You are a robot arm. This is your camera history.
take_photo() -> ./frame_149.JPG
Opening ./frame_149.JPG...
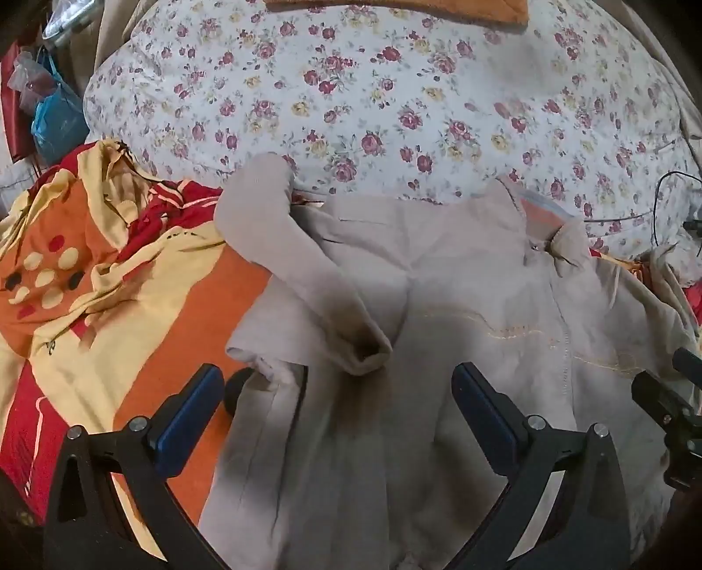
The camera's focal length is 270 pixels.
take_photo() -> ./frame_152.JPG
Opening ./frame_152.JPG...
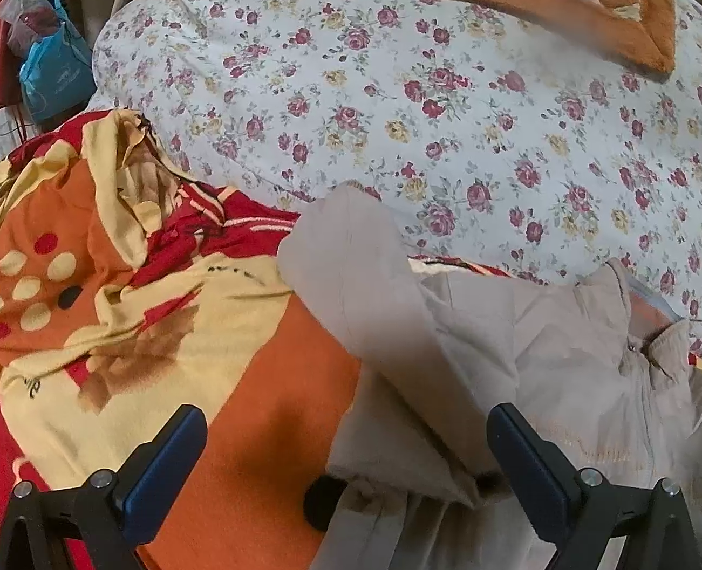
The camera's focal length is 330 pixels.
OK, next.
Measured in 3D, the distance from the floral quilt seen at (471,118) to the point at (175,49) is 0.431 metres.
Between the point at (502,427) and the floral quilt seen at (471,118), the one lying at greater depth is the floral quilt seen at (471,118).
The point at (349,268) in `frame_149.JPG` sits 0.193 metres from the camera.
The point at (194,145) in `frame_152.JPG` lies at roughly 0.369 metres from the camera.
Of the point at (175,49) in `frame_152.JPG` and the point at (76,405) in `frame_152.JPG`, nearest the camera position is the point at (76,405) in `frame_152.JPG`.
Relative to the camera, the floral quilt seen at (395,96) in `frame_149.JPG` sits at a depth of 0.267 metres.
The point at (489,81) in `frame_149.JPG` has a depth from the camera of 0.243 metres.
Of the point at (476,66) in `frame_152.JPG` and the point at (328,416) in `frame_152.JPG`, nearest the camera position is the point at (328,416) in `frame_152.JPG`.
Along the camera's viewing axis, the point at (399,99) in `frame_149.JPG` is 0.267 metres out.
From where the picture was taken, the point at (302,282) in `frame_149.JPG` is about 0.129 metres away.
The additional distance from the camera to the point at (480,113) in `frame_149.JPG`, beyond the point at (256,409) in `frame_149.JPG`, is 0.130 metres.
